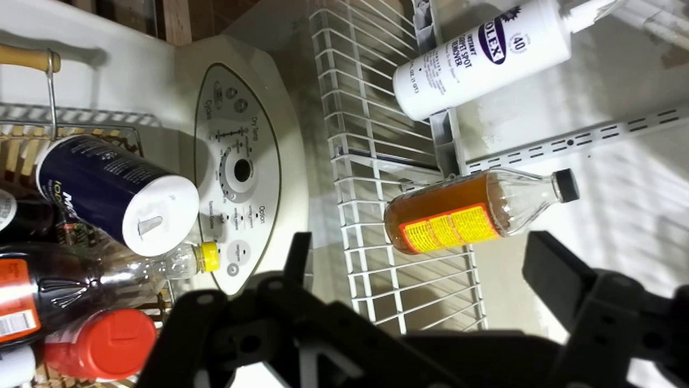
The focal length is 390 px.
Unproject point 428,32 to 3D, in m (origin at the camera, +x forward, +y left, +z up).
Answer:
(0.626, -0.128, 0.261)

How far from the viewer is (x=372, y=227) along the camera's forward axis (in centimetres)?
47.2

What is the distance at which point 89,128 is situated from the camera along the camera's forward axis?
0.513 m

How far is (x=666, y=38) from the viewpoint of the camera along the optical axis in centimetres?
50.2

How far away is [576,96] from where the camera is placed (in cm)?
56.2

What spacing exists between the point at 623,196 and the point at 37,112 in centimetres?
75.3

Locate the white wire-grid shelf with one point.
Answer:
(365,249)

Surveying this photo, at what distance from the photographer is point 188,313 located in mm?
100

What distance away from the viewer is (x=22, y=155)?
412 millimetres

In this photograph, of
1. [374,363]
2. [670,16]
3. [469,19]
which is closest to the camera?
[374,363]

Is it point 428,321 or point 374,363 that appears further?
point 428,321

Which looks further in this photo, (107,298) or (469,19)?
(469,19)

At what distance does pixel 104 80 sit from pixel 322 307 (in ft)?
1.954

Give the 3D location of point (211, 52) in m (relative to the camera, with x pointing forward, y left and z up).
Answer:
(0.624, 0.215, 0.228)

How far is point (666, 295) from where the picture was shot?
1.664 ft

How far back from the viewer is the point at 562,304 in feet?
0.438

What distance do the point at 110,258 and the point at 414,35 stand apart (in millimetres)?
553

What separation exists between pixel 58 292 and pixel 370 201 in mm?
322
